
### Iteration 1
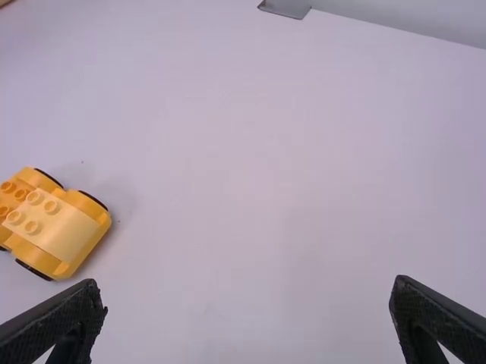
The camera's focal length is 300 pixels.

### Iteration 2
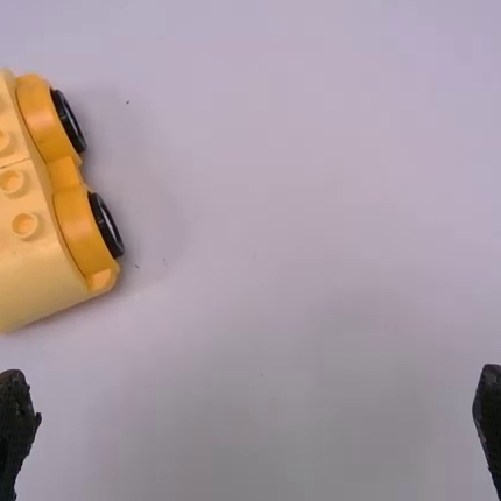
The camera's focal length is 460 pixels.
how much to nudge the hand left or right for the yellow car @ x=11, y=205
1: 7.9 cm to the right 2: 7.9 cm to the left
2: 7.9 cm to the left

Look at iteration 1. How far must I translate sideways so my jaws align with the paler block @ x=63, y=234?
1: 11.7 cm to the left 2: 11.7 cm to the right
1: 11.7 cm to the left

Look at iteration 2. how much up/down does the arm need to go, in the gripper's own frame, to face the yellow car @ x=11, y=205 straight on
1.4 cm up

